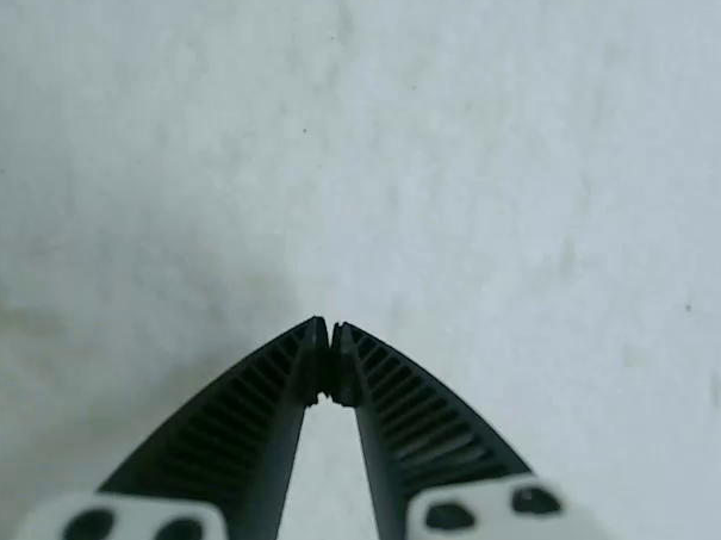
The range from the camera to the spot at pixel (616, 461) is twenty-one centimetres.
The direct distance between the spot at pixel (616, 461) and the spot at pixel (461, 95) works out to fifteen centimetres.
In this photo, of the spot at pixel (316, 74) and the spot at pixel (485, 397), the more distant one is the spot at pixel (485, 397).
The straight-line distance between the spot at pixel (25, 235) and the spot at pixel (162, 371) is five centimetres.
